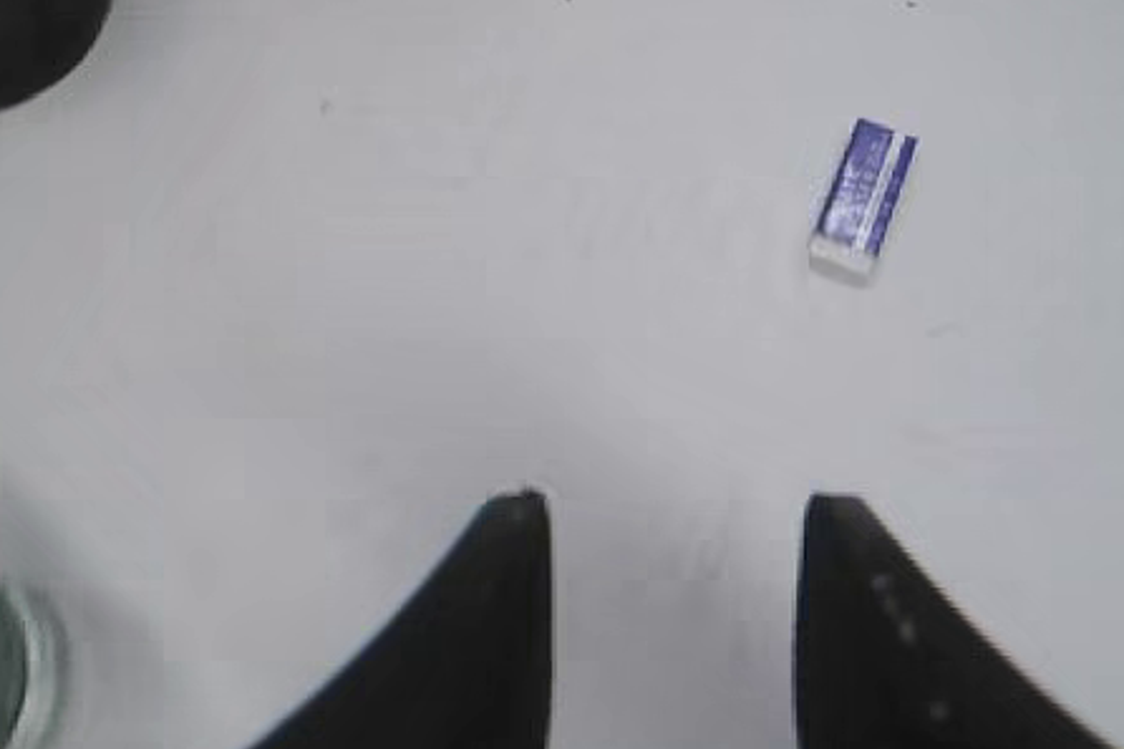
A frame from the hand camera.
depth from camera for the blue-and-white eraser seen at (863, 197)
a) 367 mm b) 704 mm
a
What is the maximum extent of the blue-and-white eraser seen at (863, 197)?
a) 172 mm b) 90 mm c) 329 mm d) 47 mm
d
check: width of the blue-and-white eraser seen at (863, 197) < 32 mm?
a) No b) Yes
b
